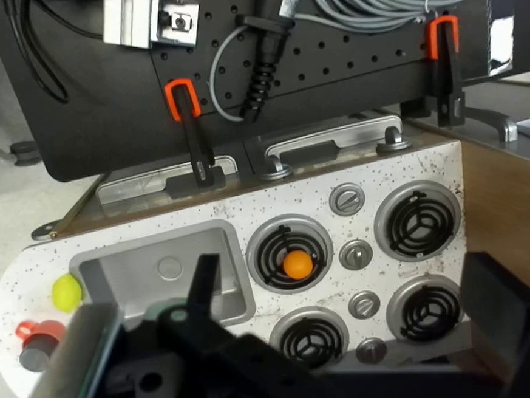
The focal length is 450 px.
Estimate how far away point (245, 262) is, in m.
0.667
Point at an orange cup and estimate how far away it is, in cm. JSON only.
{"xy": [50, 327], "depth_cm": 67.0}
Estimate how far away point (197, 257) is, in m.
0.743
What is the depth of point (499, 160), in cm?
54.7
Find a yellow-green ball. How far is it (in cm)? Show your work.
Location: (66, 289)
Opposite edges: (53, 303), (79, 285)
Span in pixels = √((79 − 53)² + (303 − 285)²) = 32 px
Real span ≈ 4.4 cm
Depth = focal length × real span ÷ span in pixels = 450 × 4.4 ÷ 32 = 61.9 cm
